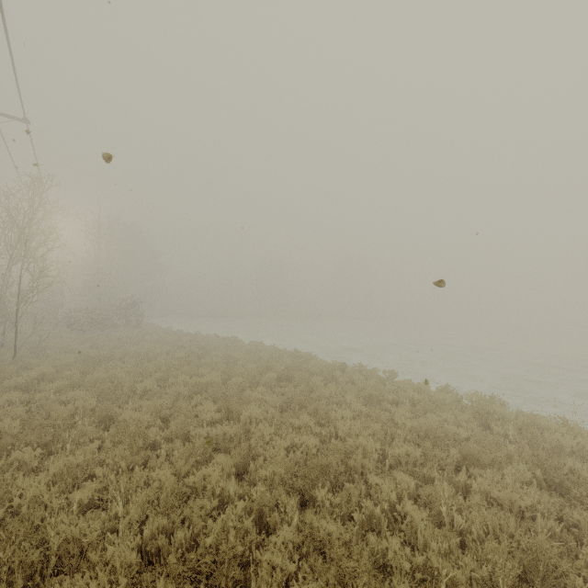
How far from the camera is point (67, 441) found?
605cm

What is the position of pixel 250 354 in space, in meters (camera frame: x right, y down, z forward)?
(-2.44, 3.37, 16.45)

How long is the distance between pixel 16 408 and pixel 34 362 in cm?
701

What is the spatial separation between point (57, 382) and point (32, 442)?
4.57 metres

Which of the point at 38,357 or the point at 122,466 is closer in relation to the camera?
the point at 122,466

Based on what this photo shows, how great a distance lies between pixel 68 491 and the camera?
4652 mm

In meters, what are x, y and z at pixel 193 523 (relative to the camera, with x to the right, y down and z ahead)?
(-1.35, 3.09, 3.96)

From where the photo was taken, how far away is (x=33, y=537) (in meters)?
3.53

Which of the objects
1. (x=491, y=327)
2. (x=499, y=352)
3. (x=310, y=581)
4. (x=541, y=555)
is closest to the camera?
(x=310, y=581)

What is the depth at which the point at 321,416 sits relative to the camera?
25.0 feet

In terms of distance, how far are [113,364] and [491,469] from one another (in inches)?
492

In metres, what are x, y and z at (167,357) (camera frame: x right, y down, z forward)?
(-6.11, 3.09, 14.22)

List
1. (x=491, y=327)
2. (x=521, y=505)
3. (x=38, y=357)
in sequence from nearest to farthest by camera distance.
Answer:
(x=521, y=505), (x=38, y=357), (x=491, y=327)

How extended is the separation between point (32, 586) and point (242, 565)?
2.18m

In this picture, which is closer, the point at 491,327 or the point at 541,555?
the point at 541,555

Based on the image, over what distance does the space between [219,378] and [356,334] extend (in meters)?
25.9

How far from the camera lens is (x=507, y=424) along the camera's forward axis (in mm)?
7312

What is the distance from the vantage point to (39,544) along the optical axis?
347 centimetres

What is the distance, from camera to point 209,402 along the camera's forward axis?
27.5 ft

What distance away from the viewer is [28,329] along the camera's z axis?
2630cm

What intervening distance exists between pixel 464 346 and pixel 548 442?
67.2 feet

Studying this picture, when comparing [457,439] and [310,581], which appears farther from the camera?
[457,439]
